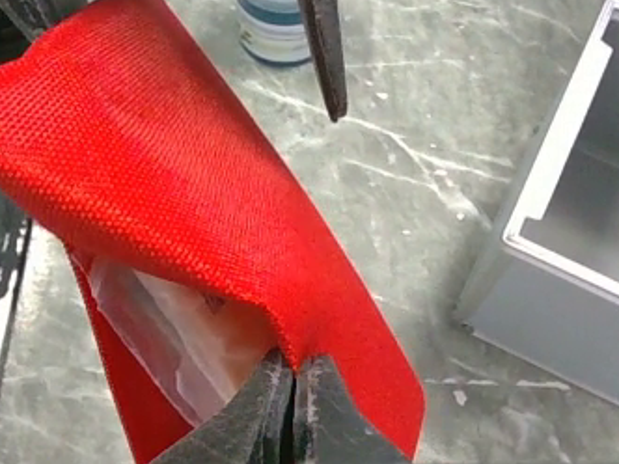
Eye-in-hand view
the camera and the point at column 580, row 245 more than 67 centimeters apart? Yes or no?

no

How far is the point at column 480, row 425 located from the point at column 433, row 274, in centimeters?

9.3

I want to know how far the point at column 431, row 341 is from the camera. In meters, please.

0.420

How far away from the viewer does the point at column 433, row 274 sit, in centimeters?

43.8

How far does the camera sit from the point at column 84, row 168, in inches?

5.2

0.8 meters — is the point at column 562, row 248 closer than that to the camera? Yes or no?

yes

